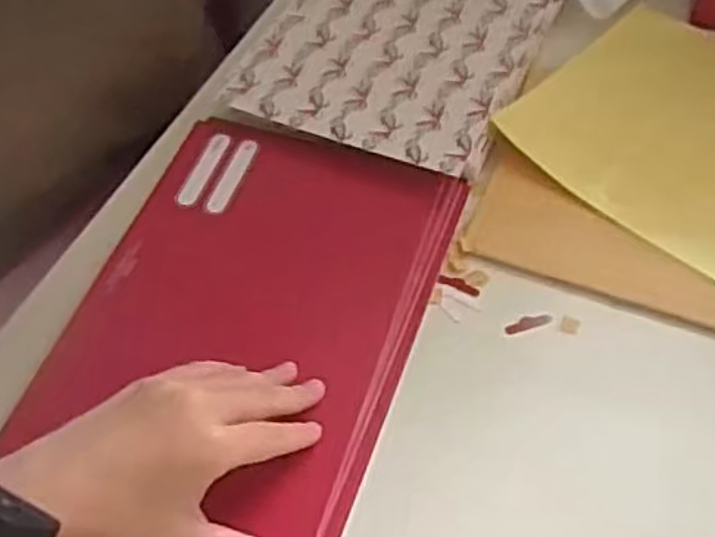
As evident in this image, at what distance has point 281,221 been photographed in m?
0.532

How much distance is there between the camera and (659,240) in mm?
534

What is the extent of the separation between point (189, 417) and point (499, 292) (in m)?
0.214

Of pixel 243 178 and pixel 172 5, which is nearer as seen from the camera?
pixel 243 178

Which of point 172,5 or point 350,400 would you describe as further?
point 172,5

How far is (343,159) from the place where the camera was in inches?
21.55

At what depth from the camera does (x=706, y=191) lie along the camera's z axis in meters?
0.556

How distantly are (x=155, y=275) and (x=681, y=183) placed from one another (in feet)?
1.120

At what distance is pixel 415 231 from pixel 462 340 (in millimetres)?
72

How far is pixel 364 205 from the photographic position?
0.529 metres

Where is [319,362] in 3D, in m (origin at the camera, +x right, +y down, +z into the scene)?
(-0.020, 0.051, 0.464)

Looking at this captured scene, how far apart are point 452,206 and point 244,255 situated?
13.4 centimetres

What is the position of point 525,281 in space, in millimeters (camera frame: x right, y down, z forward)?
(101, 8, 515)

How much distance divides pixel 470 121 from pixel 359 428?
0.727ft

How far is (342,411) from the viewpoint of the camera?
0.448m

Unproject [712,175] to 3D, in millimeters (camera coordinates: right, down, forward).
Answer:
(233, -61, 564)

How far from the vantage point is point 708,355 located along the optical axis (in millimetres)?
491

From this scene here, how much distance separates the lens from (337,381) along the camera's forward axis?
0.456 m

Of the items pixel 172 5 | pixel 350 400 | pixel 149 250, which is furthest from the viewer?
pixel 172 5

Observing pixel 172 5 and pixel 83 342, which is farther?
pixel 172 5

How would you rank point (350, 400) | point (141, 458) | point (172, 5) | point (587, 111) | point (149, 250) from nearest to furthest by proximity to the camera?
point (141, 458)
point (350, 400)
point (149, 250)
point (587, 111)
point (172, 5)

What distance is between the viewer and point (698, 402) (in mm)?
487

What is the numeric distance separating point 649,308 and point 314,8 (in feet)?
1.060
